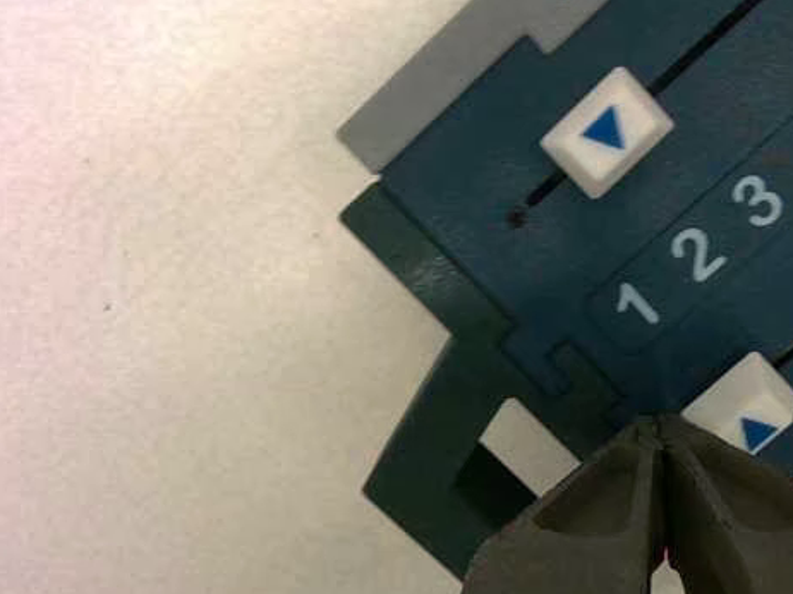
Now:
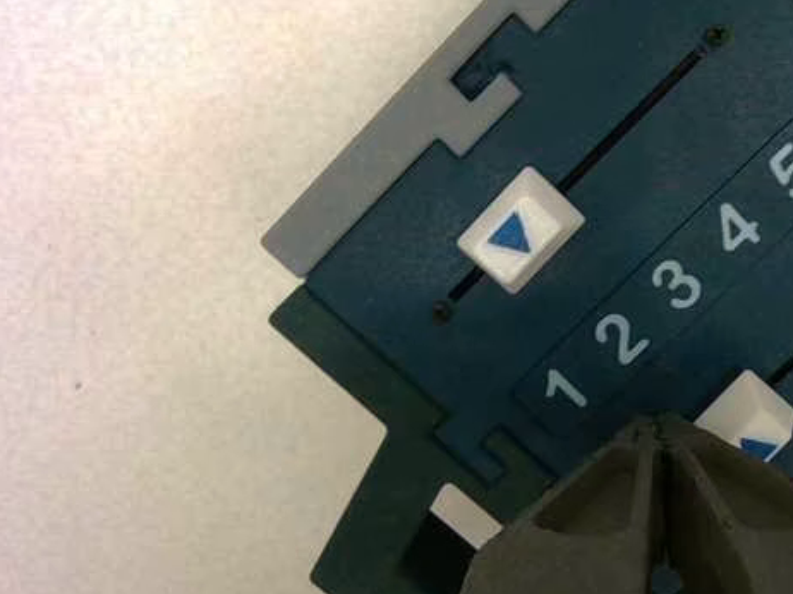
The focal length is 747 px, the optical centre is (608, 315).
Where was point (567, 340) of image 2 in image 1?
[643, 253]
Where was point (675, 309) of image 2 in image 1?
[754, 227]
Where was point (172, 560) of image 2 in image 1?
[193, 492]
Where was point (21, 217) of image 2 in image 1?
[58, 129]
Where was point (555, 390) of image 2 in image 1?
[626, 305]
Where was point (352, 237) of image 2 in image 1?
[431, 134]
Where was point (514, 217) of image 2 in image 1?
[609, 111]
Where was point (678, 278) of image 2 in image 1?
[760, 195]
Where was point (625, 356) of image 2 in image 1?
[700, 273]
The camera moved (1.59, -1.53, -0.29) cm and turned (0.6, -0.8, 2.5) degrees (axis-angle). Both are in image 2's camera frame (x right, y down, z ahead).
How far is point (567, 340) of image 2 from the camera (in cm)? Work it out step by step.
In image 1: (643, 253)
Lens distortion: small
With the camera's turn undone = (643, 253) rotated by (-0.6, 0.8, -2.5) degrees = (651, 259)
Shift in x = 651 - 567 = 84 px
Pixels from centre = 651 - 608 = 43 px
Depth = (focal length · move right - pixels from centre · move ahead) / shift = (747 · 1.59 - 43 · (-0.29)) / 84 = (1187.73 - (-12.47)) / 84 = 1200.2 / 84 = 14.3 cm
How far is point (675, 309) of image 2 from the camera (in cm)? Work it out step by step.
In image 1: (754, 227)
Lens distortion: small
With the camera's turn undone = (754, 227) rotated by (-0.6, 0.8, -2.5) degrees = (761, 228)
Shift in x = 761 - 675 = 86 px
Pixels from centre = 761 - 608 = 153 px
Depth = (focal length · move right - pixels from centre · move ahead) / shift = (747 · 1.59 - 153 · (-0.29)) / 86 = (1187.73 - (-44.37)) / 86 = 1232.1 / 86 = 14.3 cm
